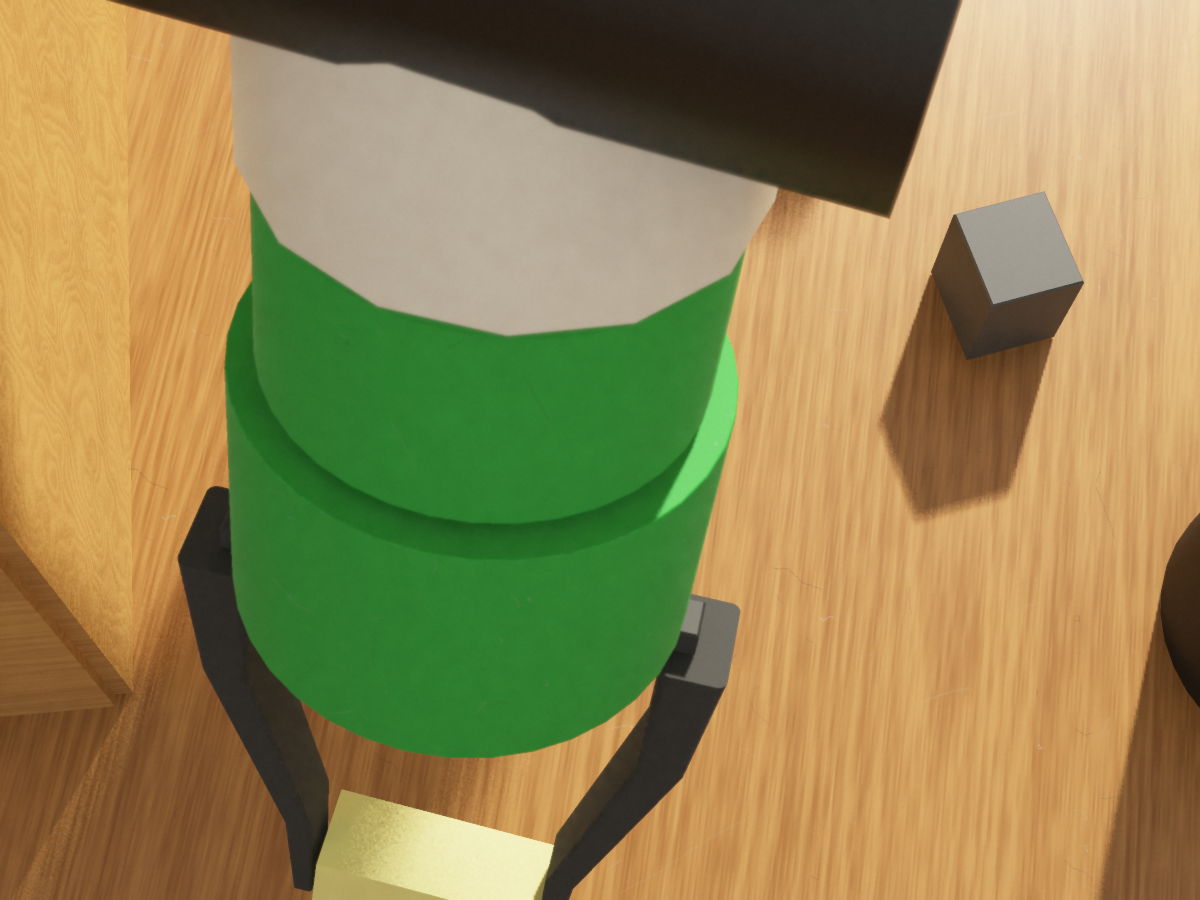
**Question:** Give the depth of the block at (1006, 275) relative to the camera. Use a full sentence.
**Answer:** The distance from the camera to the block at (1006, 275) comes out to 21.6 inches.

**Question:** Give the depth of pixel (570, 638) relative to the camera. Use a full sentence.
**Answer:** The distance from the camera to pixel (570, 638) comes out to 11.8 inches.

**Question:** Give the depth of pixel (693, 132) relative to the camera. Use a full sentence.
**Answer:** The distance from the camera to pixel (693, 132) comes out to 8.3 inches.

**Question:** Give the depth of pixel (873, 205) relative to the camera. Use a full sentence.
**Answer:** The distance from the camera to pixel (873, 205) comes out to 8.5 inches.

